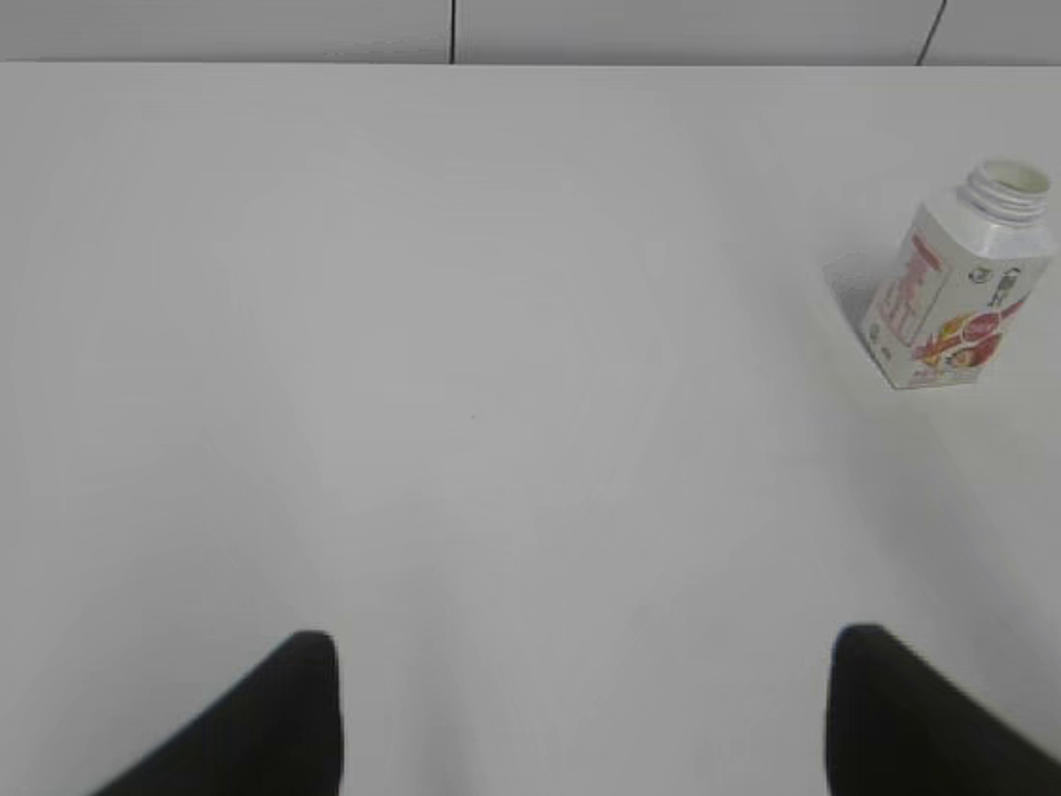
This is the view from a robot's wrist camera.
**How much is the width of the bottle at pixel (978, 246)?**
6.2 cm

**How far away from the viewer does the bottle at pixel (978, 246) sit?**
It's 41.9 cm away.

